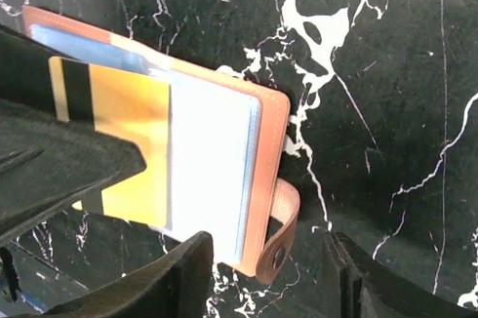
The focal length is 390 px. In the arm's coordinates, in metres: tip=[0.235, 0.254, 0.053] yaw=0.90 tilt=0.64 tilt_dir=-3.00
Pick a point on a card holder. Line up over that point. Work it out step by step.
Card holder: pixel (274, 198)
Going straight down, the gripper lands at: (304, 201)
Offset right in the picture ≈ -0.014 m
Offset up in the picture ≈ -0.001 m
Picture right, in the arm's axes = (cos(yaw), sin(yaw)) = (cos(0.90), sin(0.90)) = (0.622, 0.783)
Picture up, in the arm's axes = (-sin(yaw), cos(yaw)) = (-0.783, 0.622)
Move = offset right × picture right + offset up × picture up = -0.014 × (0.622, 0.783) + (-0.001) × (-0.783, 0.622) = (-0.008, -0.012) m
Target = tip + move = (0.235, 0.254) + (-0.008, -0.012) = (0.227, 0.242) m
Distance to move = √((-0.008)² + (-0.012)²) = 0.014 m
Already lined up (within 0.02 m)? 0.014 < 0.02, so yes
